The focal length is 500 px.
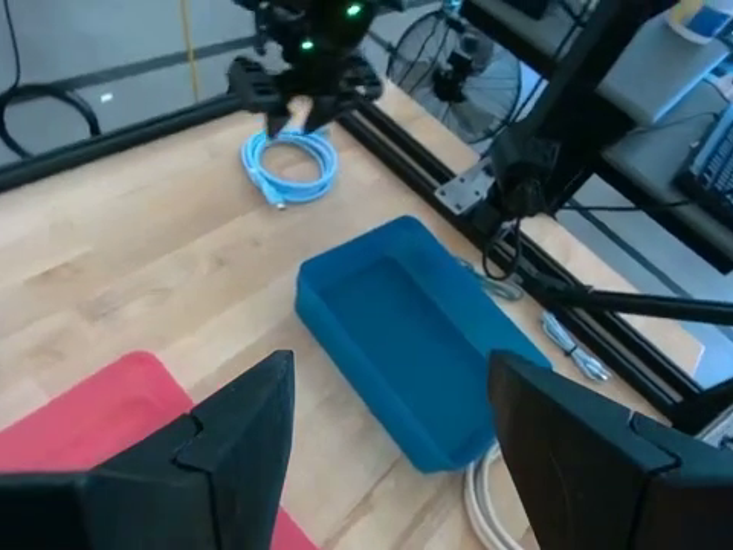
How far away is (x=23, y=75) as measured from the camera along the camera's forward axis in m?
1.71

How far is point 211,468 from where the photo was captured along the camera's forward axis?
0.06 m

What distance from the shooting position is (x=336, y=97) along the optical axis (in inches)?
21.58

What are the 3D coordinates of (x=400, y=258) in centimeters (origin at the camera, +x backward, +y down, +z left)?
(-64.3, -2.1, -4.3)

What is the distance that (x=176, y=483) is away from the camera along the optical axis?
51 mm

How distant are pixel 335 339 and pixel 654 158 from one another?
0.74 meters

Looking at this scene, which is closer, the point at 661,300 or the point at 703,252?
the point at 661,300

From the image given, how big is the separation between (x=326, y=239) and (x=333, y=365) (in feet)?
0.58

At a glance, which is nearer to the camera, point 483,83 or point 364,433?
point 364,433

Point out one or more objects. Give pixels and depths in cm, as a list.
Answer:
- teal bin (408,355): 57.3 cm

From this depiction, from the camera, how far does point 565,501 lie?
0.253ft

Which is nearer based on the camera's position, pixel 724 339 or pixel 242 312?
pixel 242 312

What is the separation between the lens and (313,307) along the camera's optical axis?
51.5 cm

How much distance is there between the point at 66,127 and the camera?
1.59m

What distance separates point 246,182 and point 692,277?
239.0 cm

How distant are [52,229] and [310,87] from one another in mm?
311

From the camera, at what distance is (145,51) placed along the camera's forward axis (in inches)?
79.43

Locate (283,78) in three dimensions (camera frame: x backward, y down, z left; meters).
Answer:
(-0.509, -0.203, 0.087)
